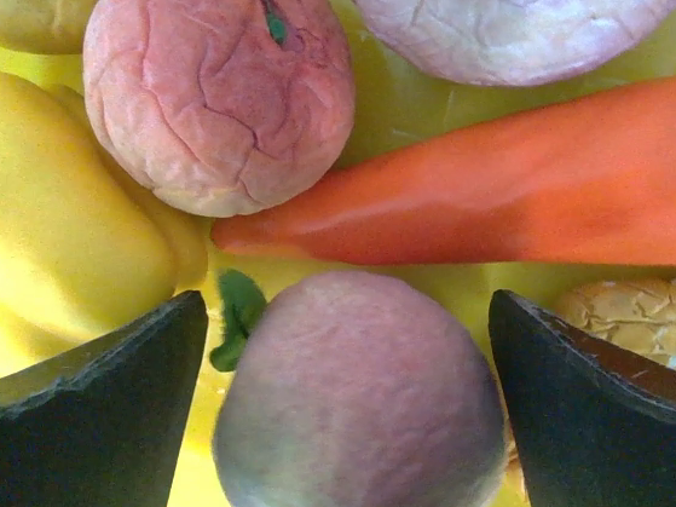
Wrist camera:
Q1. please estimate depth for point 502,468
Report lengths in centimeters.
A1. Roughly 11.6 centimeters

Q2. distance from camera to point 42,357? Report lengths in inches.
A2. Roughly 5.2 inches

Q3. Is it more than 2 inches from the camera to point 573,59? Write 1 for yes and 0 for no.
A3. 1

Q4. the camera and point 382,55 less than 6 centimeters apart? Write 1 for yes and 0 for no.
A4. 0

